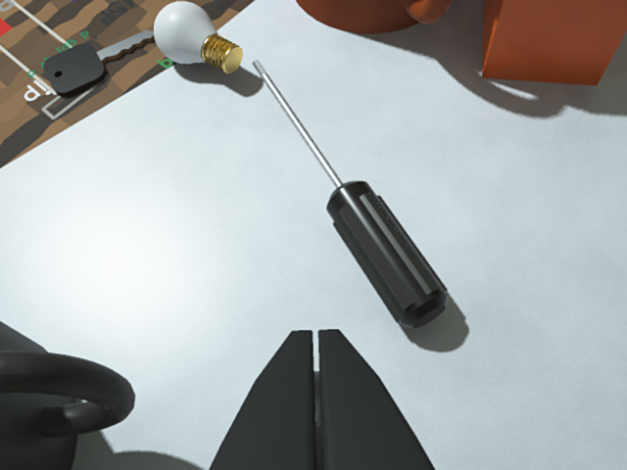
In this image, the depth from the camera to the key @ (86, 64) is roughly 29.3 centimetres.
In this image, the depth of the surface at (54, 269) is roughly 24.7 centimetres.
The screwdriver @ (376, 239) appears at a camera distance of 22.1 centimetres.
